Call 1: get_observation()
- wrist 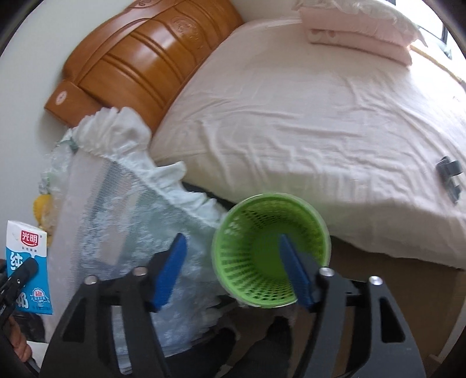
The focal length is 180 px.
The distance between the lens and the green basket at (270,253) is five hundred ninety-eight millimetres.
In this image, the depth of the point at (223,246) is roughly four hundred fifty-two millimetres.
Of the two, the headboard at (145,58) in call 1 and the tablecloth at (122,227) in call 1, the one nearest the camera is the tablecloth.
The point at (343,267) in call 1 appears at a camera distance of seven hundred nine millimetres.
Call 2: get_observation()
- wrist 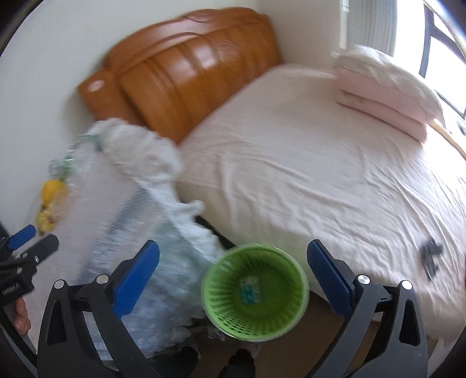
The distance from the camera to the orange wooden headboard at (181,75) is six hundred sixty-eight millimetres.
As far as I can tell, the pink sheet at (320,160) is six hundred twenty-eight millimetres from the camera.
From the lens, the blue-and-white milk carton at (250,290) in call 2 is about six hundred six millimetres away.
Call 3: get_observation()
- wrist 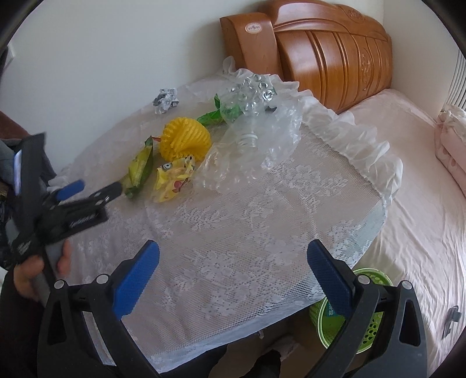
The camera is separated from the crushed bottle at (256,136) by two hundred thirty-six millimetres.
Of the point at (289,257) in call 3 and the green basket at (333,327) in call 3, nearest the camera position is the point at (289,257) in call 3.
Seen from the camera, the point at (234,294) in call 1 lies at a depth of three hundred sixty-three millimetres.
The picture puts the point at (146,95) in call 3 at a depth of four hundred fifty-seven millimetres.
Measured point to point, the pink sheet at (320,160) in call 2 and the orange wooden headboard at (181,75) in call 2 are seven hundred two millimetres apart.
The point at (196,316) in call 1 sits five hundred twenty-seven millimetres from the camera.
